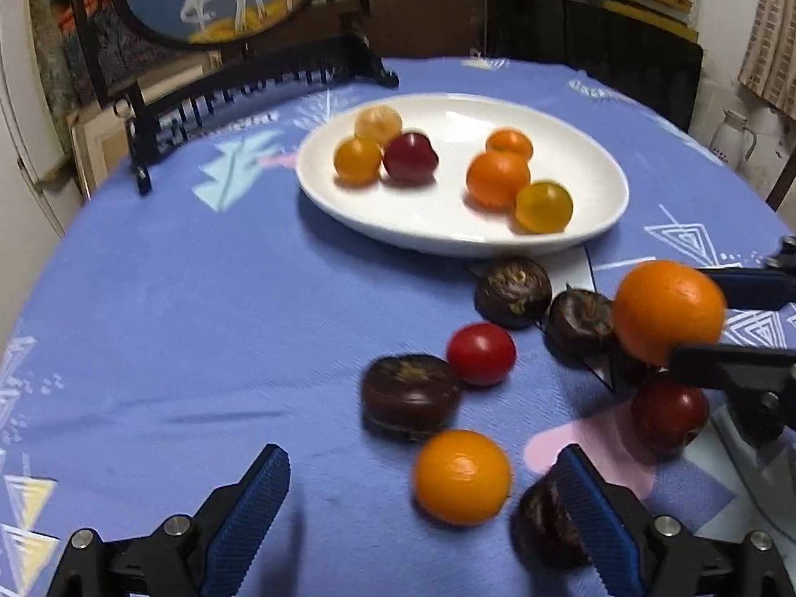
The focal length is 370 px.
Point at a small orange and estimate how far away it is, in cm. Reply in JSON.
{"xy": [462, 473], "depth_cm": 12.0}
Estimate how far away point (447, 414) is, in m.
0.141
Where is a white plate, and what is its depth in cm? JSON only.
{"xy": [431, 219], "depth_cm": 23.6}
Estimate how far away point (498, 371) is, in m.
0.160
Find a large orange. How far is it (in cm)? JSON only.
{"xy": [664, 306], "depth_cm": 10.4}
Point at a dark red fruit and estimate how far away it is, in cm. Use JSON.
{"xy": [482, 353], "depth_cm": 15.7}
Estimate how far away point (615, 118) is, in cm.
39.3
